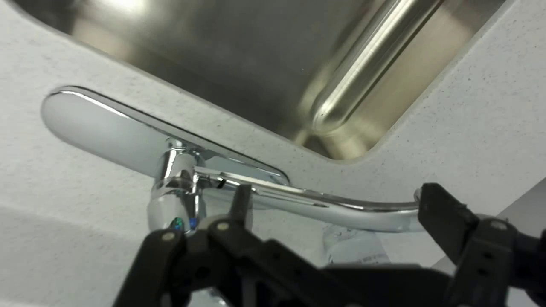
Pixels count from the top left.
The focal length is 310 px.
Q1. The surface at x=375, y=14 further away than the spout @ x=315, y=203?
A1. yep

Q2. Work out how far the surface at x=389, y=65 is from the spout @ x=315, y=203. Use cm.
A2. 25.9 cm

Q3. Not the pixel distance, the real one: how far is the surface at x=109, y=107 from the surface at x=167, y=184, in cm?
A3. 8.7 cm

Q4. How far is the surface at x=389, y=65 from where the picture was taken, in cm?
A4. 40.9 cm

